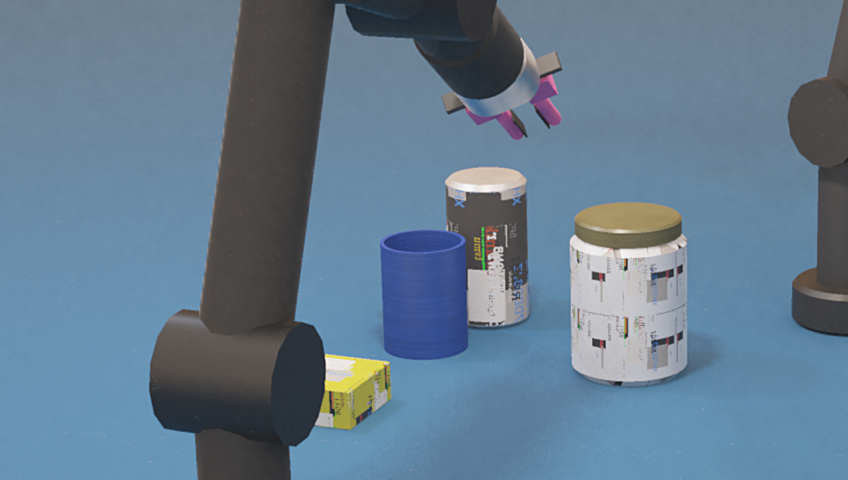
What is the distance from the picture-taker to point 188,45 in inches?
121.71

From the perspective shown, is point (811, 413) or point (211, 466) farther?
point (811, 413)

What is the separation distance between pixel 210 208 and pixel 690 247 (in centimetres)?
48.8

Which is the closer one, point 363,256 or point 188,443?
point 188,443

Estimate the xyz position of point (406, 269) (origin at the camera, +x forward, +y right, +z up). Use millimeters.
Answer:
(1823, -14, -23)

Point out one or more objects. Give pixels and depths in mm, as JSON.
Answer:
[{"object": "can", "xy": [492, 243], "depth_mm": 1884}]

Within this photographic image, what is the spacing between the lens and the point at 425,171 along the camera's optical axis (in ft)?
7.912

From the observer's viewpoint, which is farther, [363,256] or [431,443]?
[363,256]

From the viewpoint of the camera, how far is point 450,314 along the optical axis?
1.837 m

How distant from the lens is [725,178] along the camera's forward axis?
7.699 ft

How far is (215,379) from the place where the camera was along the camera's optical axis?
4.199 feet

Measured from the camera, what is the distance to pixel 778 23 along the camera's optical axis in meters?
3.108

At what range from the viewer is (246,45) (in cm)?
130.9

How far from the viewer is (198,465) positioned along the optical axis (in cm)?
131.7

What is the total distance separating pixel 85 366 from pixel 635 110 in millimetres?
975

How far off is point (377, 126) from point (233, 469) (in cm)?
133.7

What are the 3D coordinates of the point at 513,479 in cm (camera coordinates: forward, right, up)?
(159.6, 6.1, -16.4)

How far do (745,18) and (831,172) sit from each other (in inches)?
52.26
